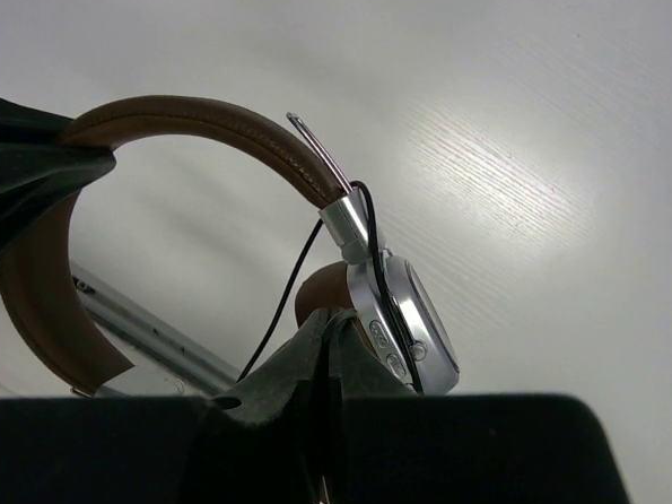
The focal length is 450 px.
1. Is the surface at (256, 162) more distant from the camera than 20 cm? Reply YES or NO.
YES
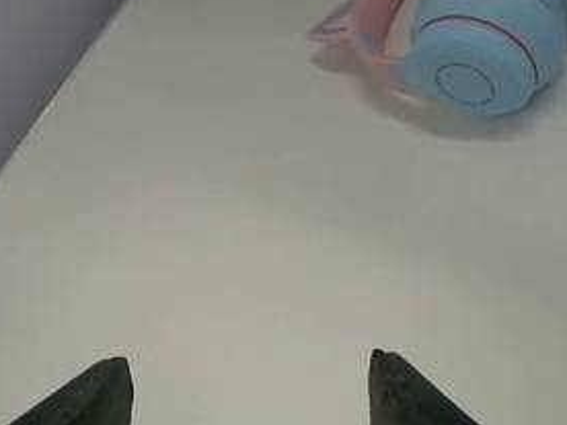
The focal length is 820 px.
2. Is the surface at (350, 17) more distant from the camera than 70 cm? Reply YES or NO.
NO
